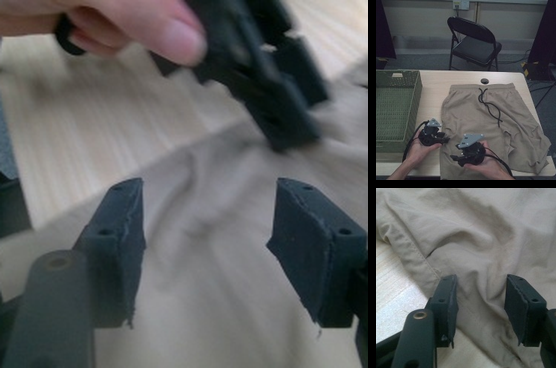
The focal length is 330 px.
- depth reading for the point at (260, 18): 17.6 centimetres.
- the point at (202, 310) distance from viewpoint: 14.9 centimetres.
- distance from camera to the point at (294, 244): 8.9 centimetres.
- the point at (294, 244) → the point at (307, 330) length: 7.5 centimetres.
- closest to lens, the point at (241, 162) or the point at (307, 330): The point at (307, 330).
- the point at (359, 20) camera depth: 23.7 centimetres.
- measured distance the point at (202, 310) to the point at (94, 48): 14.8 centimetres.
